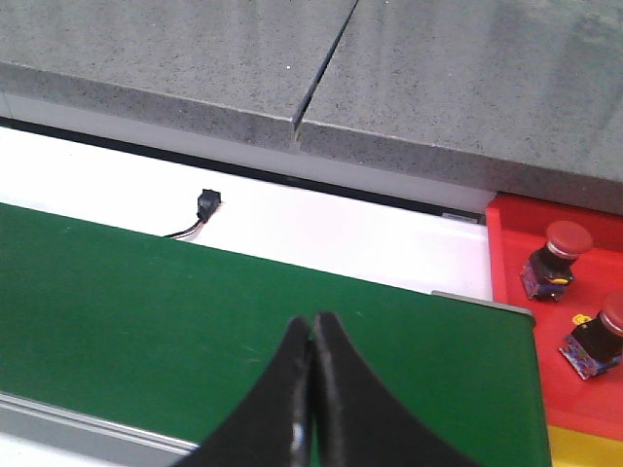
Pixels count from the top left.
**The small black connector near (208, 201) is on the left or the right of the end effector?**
left

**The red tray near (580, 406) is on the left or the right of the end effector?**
right

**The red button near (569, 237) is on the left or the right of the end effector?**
right

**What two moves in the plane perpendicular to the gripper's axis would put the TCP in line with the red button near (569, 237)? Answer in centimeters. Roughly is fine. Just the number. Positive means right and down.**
22, 9

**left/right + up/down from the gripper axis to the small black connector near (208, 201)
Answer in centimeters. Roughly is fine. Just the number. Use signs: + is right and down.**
-11, 9

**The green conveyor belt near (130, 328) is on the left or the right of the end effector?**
left

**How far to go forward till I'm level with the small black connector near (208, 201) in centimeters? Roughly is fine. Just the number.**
39

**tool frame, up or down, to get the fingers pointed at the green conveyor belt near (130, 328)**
down

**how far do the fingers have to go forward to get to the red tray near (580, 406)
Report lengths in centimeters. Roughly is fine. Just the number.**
21

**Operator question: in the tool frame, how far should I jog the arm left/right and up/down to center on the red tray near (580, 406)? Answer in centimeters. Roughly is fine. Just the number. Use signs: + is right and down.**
21, 20

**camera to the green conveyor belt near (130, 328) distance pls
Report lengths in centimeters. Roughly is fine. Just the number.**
33

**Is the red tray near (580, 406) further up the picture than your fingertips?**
no

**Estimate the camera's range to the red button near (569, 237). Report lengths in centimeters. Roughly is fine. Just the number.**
42

